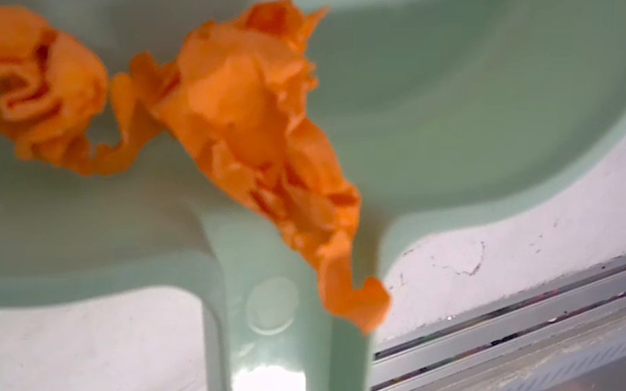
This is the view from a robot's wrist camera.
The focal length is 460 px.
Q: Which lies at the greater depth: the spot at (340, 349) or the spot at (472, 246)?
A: spot at (472, 246)
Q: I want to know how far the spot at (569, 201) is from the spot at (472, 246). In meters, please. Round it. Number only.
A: 0.04
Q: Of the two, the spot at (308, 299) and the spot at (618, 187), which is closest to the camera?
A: spot at (308, 299)
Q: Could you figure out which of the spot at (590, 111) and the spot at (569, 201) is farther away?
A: spot at (569, 201)
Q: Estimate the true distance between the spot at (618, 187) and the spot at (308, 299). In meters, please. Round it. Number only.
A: 0.18
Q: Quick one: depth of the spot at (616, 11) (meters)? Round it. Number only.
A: 0.09
